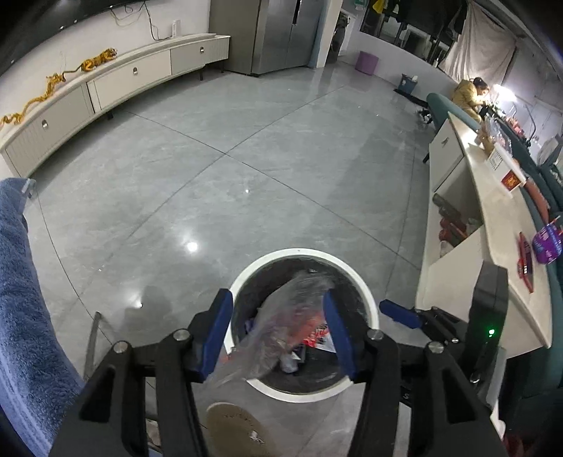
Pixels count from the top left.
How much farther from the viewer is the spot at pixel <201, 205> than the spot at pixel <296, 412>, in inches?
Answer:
around 10.9 inches
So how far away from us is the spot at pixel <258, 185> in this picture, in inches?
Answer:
around 30.7 inches
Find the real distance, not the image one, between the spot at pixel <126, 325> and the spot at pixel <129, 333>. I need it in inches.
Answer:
around 0.9 inches
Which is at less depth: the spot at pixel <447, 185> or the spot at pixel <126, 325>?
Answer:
the spot at pixel <126, 325>
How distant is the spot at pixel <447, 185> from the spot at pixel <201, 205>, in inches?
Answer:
around 37.1 inches
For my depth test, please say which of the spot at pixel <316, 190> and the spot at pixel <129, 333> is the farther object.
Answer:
the spot at pixel <316, 190>
